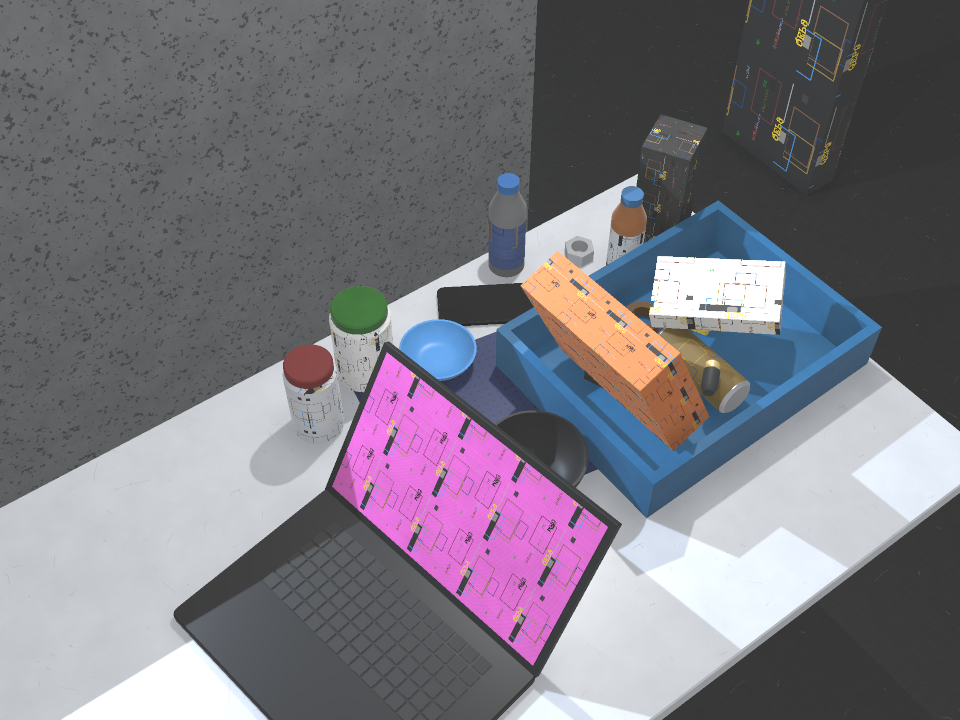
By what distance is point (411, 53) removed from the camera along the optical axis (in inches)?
69.64

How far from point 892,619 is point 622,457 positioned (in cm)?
100.3

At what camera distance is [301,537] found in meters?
1.390

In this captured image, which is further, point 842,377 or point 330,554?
point 842,377

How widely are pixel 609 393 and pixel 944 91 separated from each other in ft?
6.752

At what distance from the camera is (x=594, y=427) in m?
1.417

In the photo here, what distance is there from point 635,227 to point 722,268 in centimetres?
14.1

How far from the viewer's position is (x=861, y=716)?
2.014 meters

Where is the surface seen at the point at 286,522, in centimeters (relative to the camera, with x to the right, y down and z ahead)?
(-23.2, 19.5, 140.3)

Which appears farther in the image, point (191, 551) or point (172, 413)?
point (172, 413)

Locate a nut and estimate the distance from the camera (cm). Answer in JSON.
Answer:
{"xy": [580, 246], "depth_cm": 170.2}

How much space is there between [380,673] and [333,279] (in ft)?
2.873

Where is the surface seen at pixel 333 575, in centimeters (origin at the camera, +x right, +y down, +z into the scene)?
(-17.0, 25.0, 135.8)

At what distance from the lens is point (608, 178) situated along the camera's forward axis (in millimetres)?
2880

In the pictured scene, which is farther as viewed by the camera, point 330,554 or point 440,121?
point 440,121

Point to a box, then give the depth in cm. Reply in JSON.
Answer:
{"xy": [617, 350], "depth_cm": 132.9}

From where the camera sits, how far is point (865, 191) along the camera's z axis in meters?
2.851

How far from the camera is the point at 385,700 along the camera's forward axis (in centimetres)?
126.3

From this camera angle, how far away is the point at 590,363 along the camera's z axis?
143.8cm
